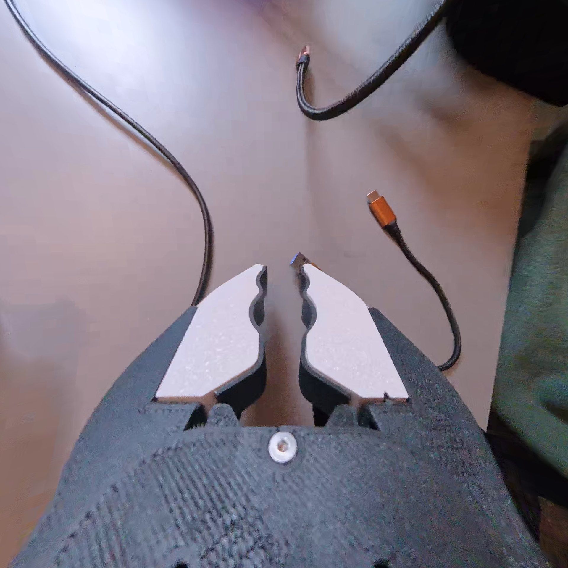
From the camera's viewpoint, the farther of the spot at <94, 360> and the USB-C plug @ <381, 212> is the USB-C plug @ <381, 212>.
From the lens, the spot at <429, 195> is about 206 mm away.
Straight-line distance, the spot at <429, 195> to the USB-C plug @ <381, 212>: 58 mm.
